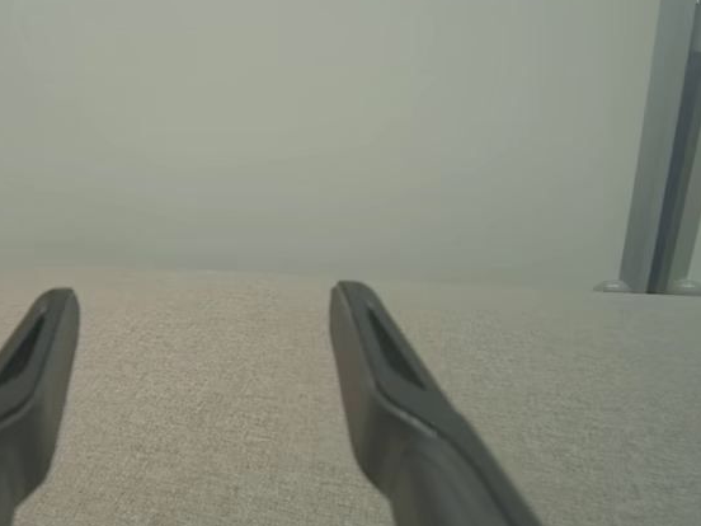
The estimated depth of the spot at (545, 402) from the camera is 352 mm.
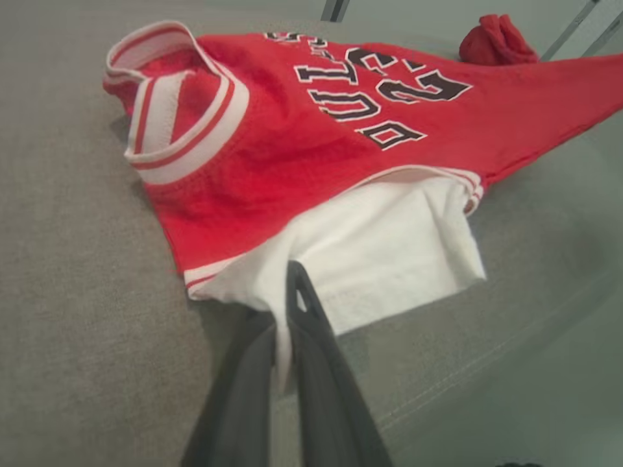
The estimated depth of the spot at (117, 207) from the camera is 176 mm.
